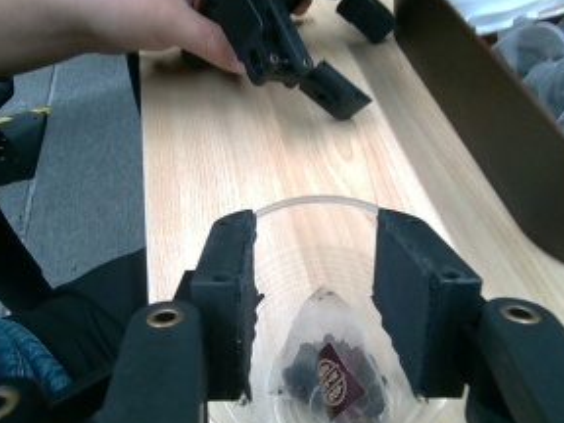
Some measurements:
Depth-wise, how much farther is the spot at (351, 145) than the spot at (245, 237)?
17.1 cm
Depth-wise, how much farther is the spot at (136, 118) than the spot at (98, 16)?
112.6 cm
Depth-wise, how much farther is the spot at (51, 138) than the spot at (273, 26)?
116.4 cm
